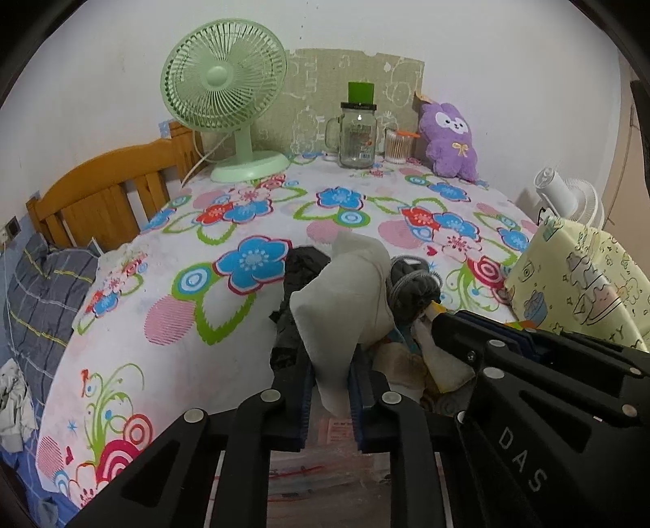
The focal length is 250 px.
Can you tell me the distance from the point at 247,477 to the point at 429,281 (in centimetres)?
17.0

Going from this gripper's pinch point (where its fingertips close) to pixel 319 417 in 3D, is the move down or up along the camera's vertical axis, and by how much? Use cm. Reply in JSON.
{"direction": "down", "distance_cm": 3.6}

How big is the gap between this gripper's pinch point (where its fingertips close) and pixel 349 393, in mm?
44

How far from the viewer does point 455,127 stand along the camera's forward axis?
434 millimetres

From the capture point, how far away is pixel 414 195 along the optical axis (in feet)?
1.25

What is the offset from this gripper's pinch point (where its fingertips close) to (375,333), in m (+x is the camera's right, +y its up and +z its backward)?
(0.028, 0.006, -0.012)

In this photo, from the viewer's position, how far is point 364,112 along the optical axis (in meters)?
0.39

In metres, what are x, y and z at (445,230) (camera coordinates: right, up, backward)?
(0.157, 0.070, -0.301)

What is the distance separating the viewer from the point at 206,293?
0.21 metres

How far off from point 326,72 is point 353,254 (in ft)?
1.85

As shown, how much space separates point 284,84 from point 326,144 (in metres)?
0.19

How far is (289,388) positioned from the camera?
0.08 m

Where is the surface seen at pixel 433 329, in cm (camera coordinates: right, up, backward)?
(5.6, -2.4, -12.3)

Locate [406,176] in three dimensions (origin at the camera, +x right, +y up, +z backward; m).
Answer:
(0.160, 0.218, -0.454)

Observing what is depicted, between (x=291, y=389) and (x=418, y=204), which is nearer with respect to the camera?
(x=291, y=389)

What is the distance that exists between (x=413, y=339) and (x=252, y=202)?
30.2 centimetres

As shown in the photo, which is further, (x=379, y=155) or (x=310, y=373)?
(x=379, y=155)

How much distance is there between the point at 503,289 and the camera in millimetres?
221

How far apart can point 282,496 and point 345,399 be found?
59 mm

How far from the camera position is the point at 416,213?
332 millimetres

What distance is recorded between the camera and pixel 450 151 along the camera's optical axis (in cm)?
44.3

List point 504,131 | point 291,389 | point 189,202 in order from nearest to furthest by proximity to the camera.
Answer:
point 291,389, point 189,202, point 504,131

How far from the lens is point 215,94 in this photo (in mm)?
275

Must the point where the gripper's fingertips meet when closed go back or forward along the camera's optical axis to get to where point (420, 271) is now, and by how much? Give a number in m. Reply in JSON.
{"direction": "forward", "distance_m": 0.050}

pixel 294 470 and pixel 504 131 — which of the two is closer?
pixel 294 470

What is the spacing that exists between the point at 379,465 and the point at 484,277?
22.4 centimetres

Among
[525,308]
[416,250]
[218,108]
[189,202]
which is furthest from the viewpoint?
[189,202]
